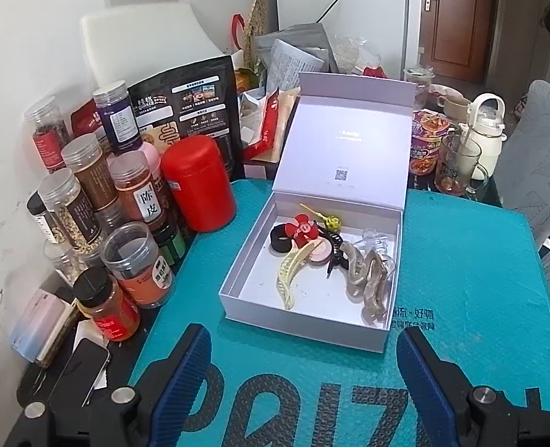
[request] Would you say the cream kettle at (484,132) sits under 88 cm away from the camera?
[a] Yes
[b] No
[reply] a
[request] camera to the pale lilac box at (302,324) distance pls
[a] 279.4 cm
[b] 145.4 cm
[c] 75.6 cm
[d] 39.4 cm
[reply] d
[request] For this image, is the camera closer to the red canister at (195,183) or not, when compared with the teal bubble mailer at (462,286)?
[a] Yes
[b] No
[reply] b
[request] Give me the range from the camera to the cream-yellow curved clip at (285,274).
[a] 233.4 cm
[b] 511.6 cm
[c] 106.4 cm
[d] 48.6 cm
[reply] d
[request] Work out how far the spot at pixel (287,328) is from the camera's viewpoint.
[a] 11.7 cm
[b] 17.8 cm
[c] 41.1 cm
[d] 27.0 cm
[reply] c
